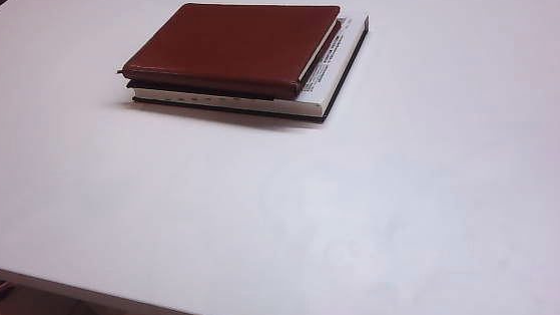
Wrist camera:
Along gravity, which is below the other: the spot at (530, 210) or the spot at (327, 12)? spot at (530, 210)
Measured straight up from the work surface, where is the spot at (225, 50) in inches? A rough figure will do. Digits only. 2
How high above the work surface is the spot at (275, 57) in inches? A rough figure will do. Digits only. 2
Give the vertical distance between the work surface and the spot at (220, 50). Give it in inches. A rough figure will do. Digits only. 2
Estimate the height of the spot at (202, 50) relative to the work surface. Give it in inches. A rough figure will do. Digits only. 2
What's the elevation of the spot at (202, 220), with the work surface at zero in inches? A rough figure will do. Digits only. 0
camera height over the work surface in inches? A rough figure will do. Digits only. 12
